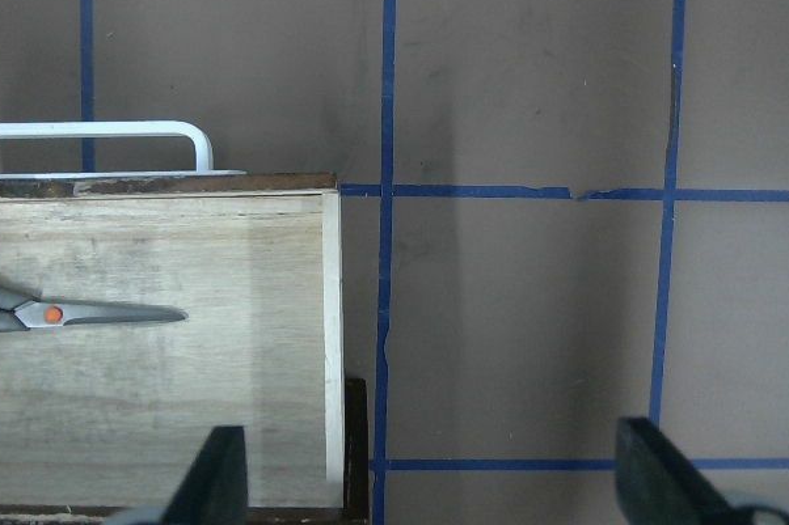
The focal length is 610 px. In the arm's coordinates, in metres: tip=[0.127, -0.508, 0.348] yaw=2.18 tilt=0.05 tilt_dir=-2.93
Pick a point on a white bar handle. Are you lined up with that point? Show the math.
White bar handle: at (51, 128)
Spot straight below the gripper: (389, 261)
Error right in the image: about -0.218 m
Error up in the image: about 0.104 m
Image right, in the arm's axes = (cos(yaw), sin(yaw)) = (cos(2.18), sin(2.18)) = (-0.572, 0.820)
Image up, in the arm's axes = (-sin(yaw), cos(yaw)) = (-0.820, -0.572)
Move = error right * image right + error up * image up = -0.218 * (-0.572, 0.820) + 0.104 * (-0.820, -0.572) = (0.039, -0.238) m
New position = tip + move = (0.127, -0.508) + (0.039, -0.238) = (0.166, -0.746) m
Distance to move = sqrt(0.039^2 + (-0.238)^2) = 0.241 m
Lined up (within 0.02 m)? 0.241 >= 0.02, so no
